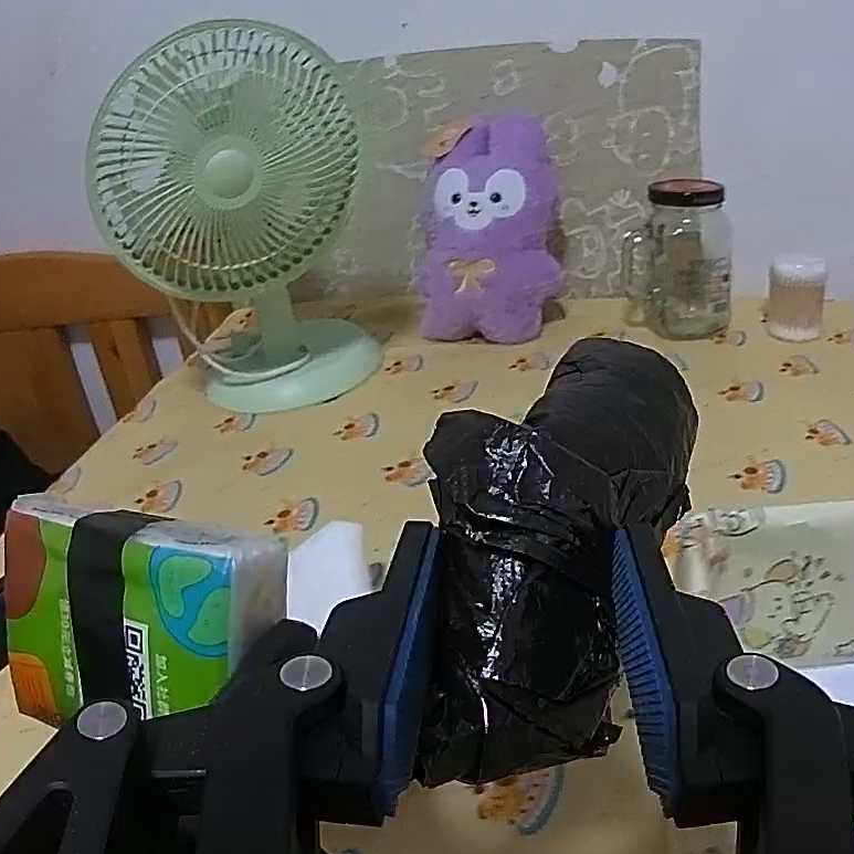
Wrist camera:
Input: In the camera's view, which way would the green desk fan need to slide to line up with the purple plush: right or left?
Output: Right
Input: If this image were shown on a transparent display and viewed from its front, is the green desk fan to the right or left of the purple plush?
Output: Left
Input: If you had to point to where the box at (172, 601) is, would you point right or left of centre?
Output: Left
